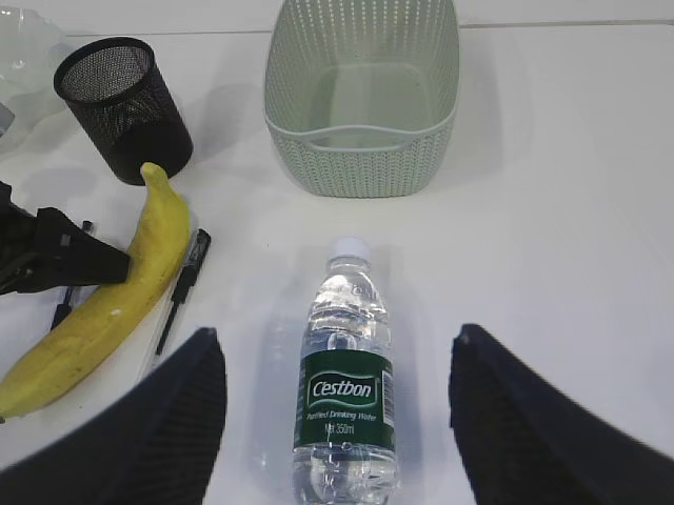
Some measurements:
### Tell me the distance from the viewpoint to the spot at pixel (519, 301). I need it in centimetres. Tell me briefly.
I'd say 38.2 cm.

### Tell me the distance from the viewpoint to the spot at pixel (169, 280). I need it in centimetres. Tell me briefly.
I'd say 41.2 cm.

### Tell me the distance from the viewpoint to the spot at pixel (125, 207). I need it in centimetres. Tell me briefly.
I'd say 47.2 cm.

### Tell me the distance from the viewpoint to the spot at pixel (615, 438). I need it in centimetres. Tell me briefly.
I'd say 7.4 cm.

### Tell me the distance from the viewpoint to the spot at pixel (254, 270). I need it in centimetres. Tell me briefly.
I'd say 42.1 cm.

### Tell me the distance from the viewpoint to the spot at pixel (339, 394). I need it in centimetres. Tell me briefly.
I'd say 30.0 cm.

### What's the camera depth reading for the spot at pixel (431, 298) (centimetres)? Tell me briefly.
I'd estimate 39.1 cm.

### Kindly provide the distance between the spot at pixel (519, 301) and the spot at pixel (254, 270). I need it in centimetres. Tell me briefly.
My estimate is 20.7 cm.

